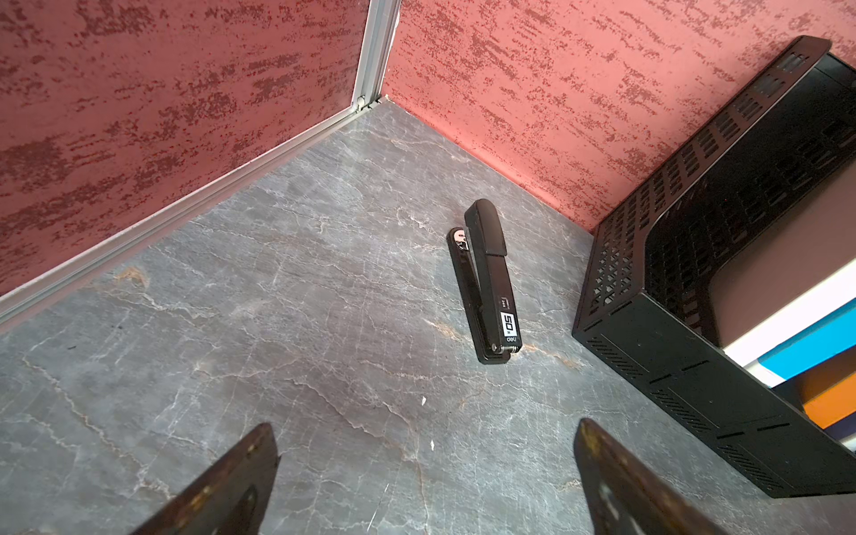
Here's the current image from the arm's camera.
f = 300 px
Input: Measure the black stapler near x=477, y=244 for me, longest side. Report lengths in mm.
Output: around 146mm
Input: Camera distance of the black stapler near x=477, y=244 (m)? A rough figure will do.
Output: around 0.30m
